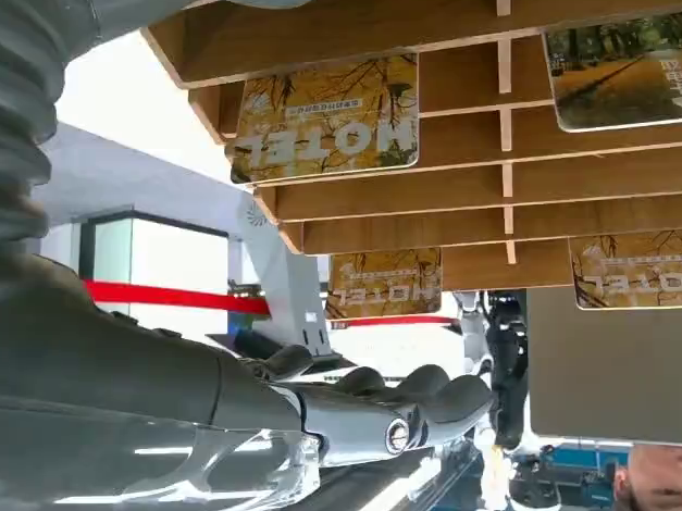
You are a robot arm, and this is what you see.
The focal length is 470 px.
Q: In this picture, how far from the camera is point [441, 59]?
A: 15.8 centimetres
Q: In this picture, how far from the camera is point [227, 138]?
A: 17.9 centimetres
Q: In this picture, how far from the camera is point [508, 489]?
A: 210.6 centimetres
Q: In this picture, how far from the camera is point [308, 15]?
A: 15.0 centimetres
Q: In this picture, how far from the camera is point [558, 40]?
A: 12.3 centimetres
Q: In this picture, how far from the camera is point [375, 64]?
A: 13.8 centimetres
